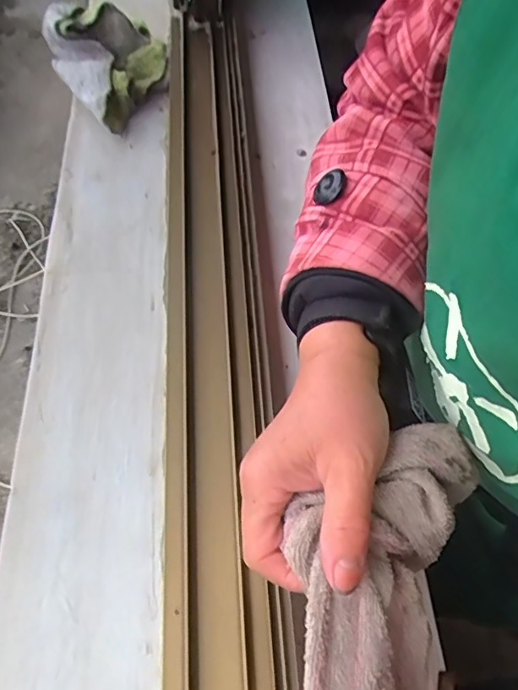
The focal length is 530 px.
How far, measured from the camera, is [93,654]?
0.317 metres

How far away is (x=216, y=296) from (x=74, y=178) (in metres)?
0.229

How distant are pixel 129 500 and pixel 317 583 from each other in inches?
7.02

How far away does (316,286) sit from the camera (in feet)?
0.966

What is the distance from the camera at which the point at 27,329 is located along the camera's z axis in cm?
165.8

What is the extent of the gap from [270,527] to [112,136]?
0.458 m

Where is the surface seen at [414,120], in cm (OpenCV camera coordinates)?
(9.3, -13.5, 31.9)

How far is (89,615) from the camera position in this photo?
1.080 feet

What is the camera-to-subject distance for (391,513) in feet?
0.819

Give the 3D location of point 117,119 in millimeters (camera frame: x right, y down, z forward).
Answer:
(-145, -232, 558)

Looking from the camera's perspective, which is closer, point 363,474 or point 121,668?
point 363,474

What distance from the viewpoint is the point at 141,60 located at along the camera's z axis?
1.921 feet

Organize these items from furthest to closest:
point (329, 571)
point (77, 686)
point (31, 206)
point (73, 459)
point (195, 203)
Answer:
point (31, 206) → point (195, 203) → point (73, 459) → point (77, 686) → point (329, 571)

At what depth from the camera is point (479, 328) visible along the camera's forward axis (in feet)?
0.746

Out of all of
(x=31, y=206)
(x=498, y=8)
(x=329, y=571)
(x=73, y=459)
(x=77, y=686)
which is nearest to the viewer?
(x=498, y=8)

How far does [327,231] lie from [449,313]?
0.090 meters

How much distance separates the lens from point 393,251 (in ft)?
0.973

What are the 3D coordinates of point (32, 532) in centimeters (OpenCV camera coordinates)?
(-15.2, 12.6, 35.5)

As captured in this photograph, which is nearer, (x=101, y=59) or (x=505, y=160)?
(x=505, y=160)

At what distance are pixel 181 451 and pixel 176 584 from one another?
0.084 m

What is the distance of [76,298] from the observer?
0.452m

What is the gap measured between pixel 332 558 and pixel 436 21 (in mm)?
271

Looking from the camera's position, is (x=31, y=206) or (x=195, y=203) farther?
(x=31, y=206)
